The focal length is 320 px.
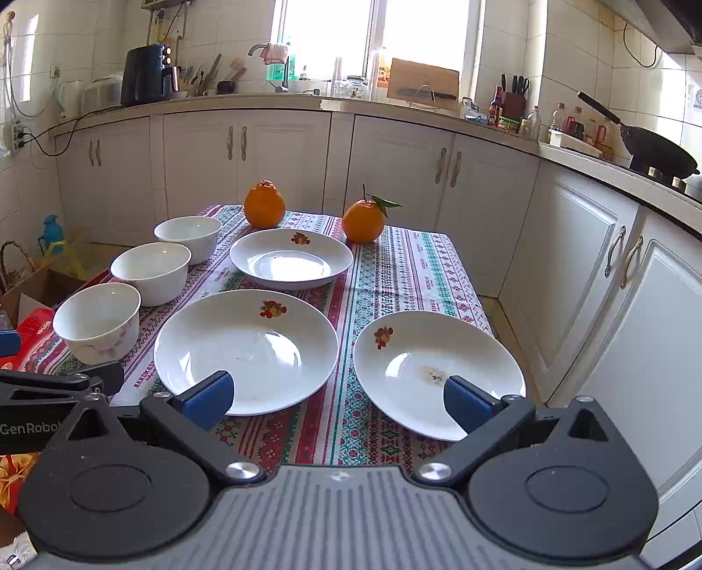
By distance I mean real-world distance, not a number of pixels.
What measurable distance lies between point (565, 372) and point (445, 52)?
1632mm

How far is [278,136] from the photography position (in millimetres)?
1148

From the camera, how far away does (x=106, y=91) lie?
110.2 centimetres

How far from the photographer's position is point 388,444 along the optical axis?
0.260 meters

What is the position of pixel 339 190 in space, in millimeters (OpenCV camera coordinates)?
(-2, -438, 1246)

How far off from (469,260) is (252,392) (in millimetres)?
1253

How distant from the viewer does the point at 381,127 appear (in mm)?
1091

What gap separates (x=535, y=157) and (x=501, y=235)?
37.1cm

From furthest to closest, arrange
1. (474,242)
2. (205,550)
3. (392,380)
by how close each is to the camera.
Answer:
1. (474,242)
2. (392,380)
3. (205,550)

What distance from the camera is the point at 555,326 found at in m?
0.895

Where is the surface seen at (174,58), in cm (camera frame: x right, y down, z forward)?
(-96.2, -141.4, 132.4)

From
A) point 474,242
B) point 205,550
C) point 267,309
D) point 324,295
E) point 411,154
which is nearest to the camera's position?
point 205,550

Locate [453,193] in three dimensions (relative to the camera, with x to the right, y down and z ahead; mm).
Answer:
(447, -425, 1186)

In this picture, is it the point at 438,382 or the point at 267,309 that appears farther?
the point at 267,309

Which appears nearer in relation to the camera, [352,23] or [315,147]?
[315,147]

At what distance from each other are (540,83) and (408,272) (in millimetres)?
1354

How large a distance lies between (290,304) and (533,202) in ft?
3.883

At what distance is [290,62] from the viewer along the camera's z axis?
1355mm

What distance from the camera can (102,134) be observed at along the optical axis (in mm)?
1146

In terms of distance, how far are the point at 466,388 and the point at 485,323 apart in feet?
1.190

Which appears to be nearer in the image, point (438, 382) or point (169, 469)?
point (169, 469)

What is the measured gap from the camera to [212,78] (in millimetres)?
1395

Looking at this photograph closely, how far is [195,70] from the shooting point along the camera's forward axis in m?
1.345
